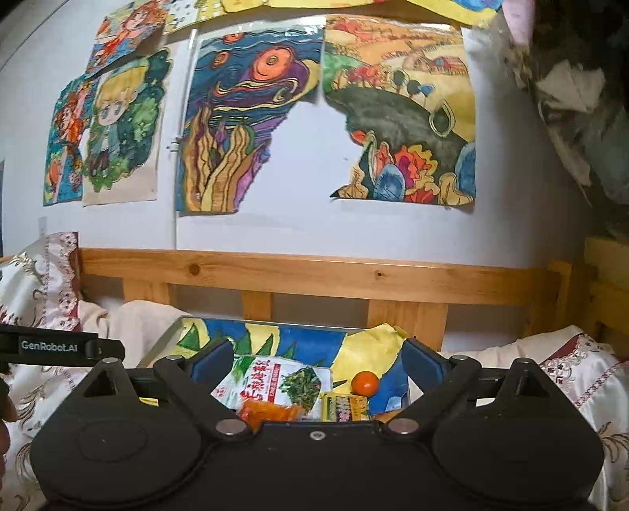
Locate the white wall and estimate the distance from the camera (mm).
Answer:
(307, 220), 470 mm

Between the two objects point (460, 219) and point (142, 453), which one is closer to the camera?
point (142, 453)

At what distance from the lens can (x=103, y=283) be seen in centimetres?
49.0

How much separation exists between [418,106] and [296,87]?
206 millimetres

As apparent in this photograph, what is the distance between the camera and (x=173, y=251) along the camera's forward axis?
1.462 feet

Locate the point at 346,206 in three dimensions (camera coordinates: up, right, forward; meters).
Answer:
(0.103, 0.046, 0.457)

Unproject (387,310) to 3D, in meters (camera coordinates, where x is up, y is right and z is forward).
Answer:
(-0.054, 0.097, 0.405)

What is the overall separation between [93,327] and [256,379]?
30.0cm

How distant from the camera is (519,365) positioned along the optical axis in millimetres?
76

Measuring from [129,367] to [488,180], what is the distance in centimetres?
63.6

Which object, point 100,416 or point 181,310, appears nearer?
point 100,416

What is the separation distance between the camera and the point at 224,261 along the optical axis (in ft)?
1.402

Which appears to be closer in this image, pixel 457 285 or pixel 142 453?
pixel 142 453

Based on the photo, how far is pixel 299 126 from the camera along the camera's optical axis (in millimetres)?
443

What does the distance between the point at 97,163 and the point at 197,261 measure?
405mm

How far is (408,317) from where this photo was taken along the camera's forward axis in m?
0.402

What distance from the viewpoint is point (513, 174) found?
40.0 cm

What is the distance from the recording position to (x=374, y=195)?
0.446m
